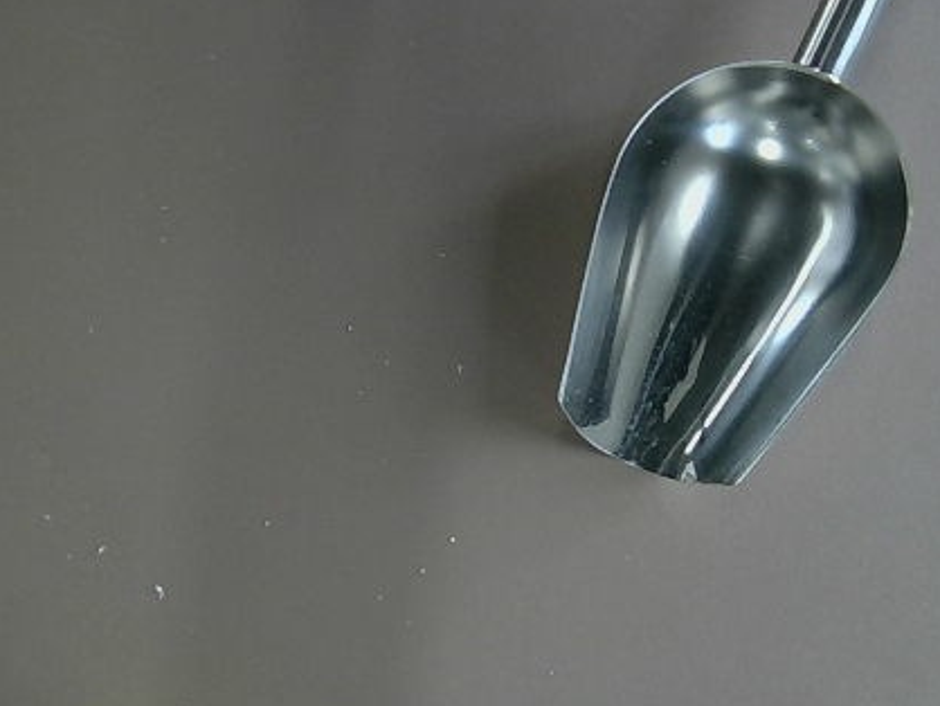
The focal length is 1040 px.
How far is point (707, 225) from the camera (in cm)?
35.8
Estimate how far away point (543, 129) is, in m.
0.381
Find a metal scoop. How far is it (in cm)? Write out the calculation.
Location: (756, 210)
Edges: (668, 93), (902, 171)
Size in pixels = sqrt((902 - 668)^2 + (171 - 93)^2) = 247 px
True size: about 7.9 cm
Depth = focal length * true size / size in pixels = 1040 * 7.9 / 247 = 33.3 cm
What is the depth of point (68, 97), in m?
0.390
